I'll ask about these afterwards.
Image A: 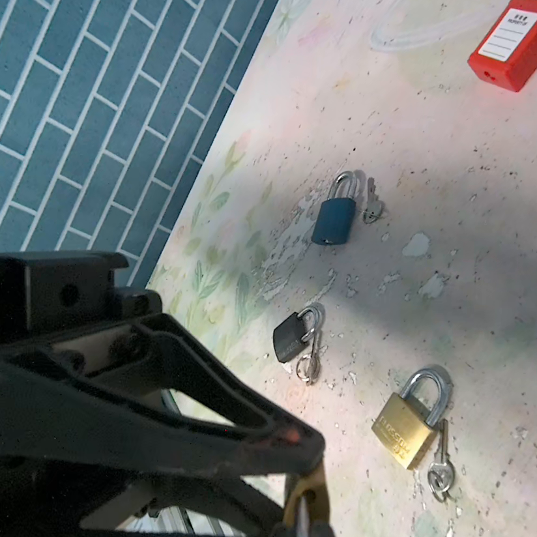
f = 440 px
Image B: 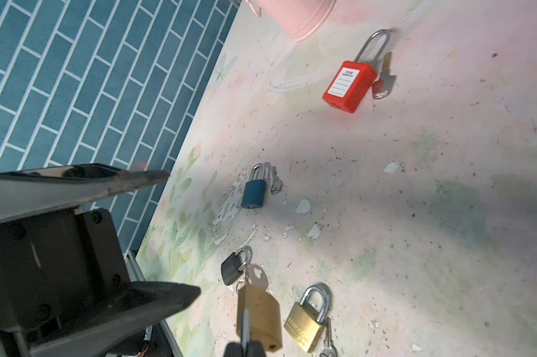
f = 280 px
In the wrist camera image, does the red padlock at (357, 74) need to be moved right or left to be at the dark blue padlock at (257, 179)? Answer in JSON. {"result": "left"}
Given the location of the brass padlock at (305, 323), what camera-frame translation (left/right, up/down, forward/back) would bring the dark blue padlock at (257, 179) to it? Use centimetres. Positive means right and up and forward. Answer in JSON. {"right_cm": 3.5, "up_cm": -12.9, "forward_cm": -13.0}
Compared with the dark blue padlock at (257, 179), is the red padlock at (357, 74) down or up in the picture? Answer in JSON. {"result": "up"}
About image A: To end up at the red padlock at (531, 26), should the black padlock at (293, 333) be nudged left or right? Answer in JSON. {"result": "right"}
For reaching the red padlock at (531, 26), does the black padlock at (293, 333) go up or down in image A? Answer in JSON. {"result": "up"}
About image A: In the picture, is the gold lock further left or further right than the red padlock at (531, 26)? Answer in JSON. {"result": "left"}
